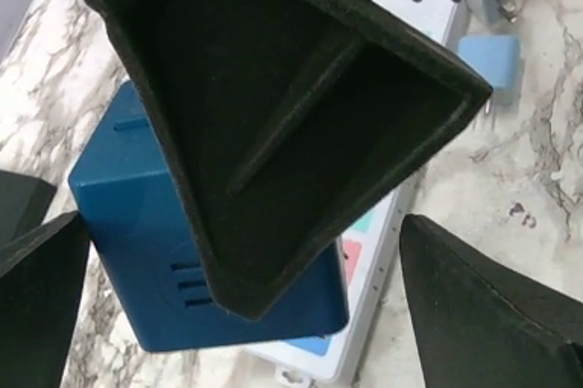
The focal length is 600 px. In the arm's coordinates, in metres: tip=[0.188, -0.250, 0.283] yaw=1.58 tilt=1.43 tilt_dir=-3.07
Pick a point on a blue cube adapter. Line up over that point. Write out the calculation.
Blue cube adapter: pixel (122, 184)
Going straight down, the gripper lands at: (243, 227)
Offset right in the picture ≈ -0.016 m
Offset up in the picture ≈ 0.002 m
Picture right, in the arm's axes = (cos(yaw), sin(yaw)) = (cos(1.58), sin(1.58)) = (-0.009, 1.000)
Picture up, in the arm's axes = (-sin(yaw), cos(yaw)) = (-1.000, -0.009)
Move = offset right × picture right + offset up × picture up = -0.016 × (-0.009, 1.000) + 0.002 × (-1.000, -0.009) = (-0.002, -0.016) m
New position = tip + move = (0.188, -0.250) + (-0.002, -0.016) = (0.186, -0.266) m
Distance to move = √((-0.002)² + (-0.016)²) = 0.016 m
Lined up before moving (within 0.02 m)? 0.016 < 0.02, so yes
